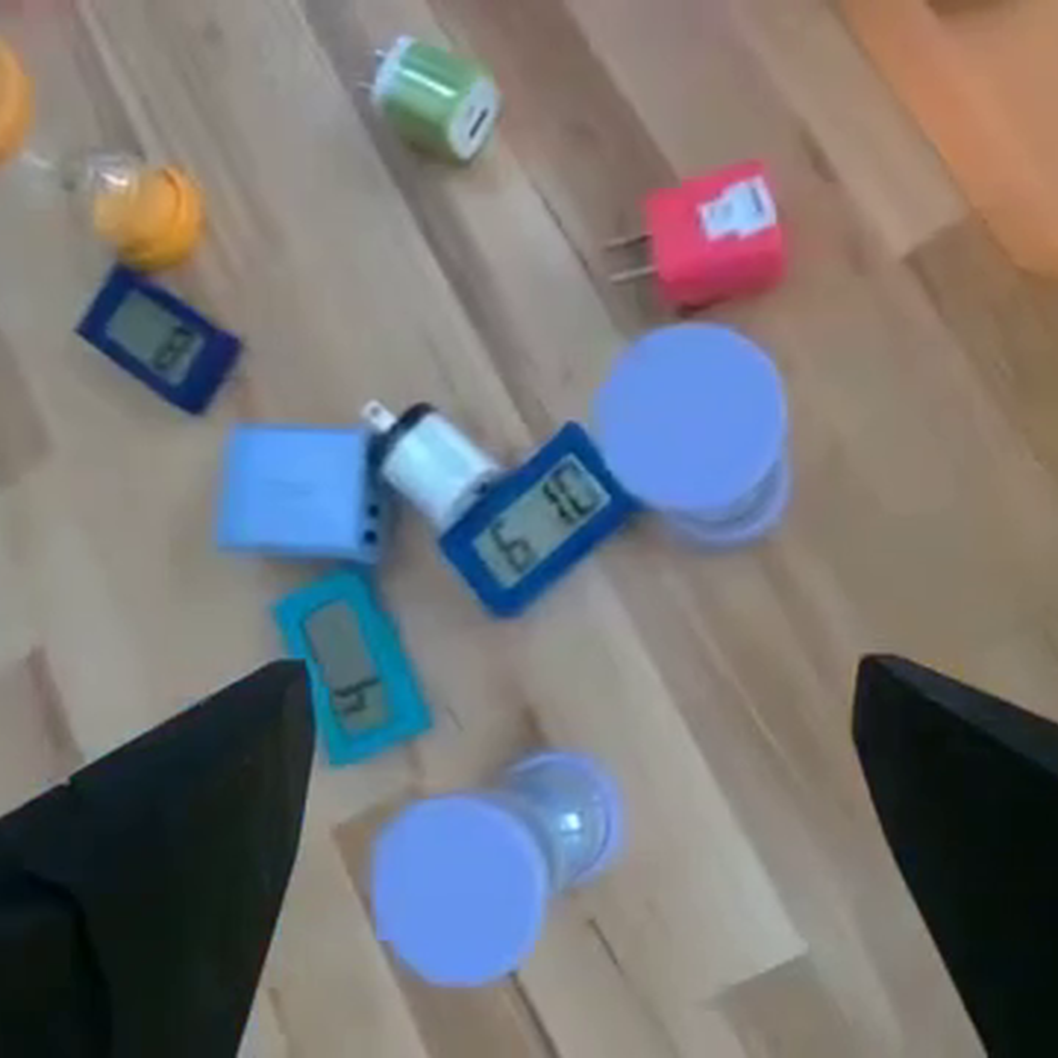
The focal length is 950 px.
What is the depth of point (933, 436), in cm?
29.4
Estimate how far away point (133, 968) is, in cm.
6.5
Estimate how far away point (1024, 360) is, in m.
0.288
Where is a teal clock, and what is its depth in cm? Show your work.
Pixel: (333, 621)
Edges: (318, 579), (382, 746)
Span in the image = sqrt((382 - 318)^2 + (746 - 579)^2) = 179 px
True span ≈ 6.3 cm
Distance = focal length * true span / span in the image = 950 * 6.3 / 179 = 33.4 cm
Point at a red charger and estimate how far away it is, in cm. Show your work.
Pixel: (712, 221)
Edges: (677, 185), (711, 300)
Span in the image = sqrt((711 - 677)^2 + (300 - 185)^2) = 120 px
True span ≈ 3.7 cm
Distance = focal length * true span / span in the image = 950 * 3.7 / 120 = 29.3 cm
